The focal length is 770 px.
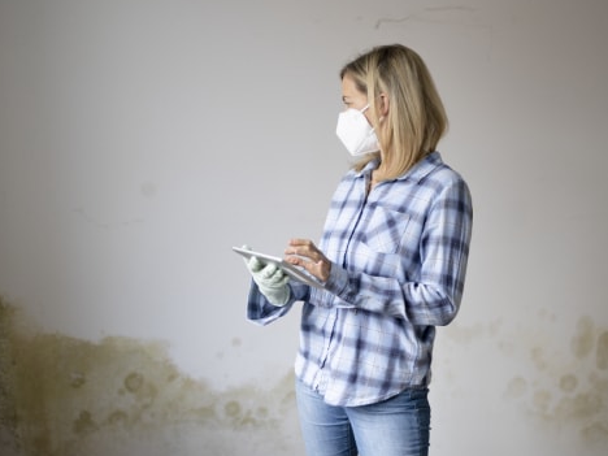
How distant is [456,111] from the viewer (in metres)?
2.51

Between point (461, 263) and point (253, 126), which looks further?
point (253, 126)

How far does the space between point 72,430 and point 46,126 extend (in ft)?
3.01

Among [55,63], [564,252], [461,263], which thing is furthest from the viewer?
[564,252]

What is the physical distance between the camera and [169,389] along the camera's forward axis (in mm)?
2407

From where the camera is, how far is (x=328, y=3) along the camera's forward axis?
238cm

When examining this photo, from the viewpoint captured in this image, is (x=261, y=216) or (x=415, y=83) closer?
(x=415, y=83)

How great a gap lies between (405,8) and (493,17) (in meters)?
0.30

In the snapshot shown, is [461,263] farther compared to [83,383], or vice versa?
[83,383]

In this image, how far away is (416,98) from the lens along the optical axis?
1566 mm

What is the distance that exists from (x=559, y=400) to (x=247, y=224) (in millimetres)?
1272

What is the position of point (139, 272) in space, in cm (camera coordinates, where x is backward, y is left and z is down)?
(-235, 50, 13)

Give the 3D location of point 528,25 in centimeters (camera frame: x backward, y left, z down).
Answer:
(-253, -73, -66)

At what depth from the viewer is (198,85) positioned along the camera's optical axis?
2315 mm

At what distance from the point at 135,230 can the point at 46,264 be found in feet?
0.90

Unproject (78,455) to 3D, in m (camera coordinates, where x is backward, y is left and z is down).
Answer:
(-2.37, 0.69, 0.70)

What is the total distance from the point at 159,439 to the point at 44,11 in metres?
1.32

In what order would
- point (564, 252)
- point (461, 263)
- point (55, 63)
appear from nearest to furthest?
point (461, 263) < point (55, 63) < point (564, 252)

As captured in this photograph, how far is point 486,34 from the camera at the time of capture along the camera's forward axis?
250 cm

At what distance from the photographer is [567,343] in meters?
2.67

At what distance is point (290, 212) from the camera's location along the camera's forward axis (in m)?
2.42

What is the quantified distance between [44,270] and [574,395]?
1.82 meters

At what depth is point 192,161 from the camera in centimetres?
234
